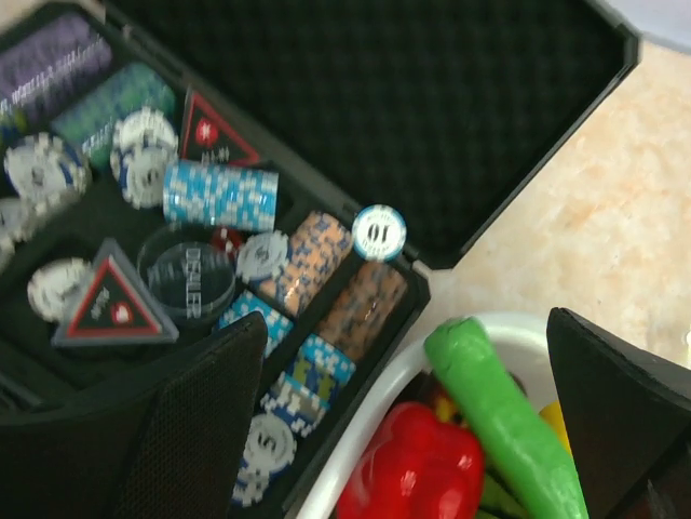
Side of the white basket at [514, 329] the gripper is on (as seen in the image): left
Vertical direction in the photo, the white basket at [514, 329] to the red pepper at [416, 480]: down.
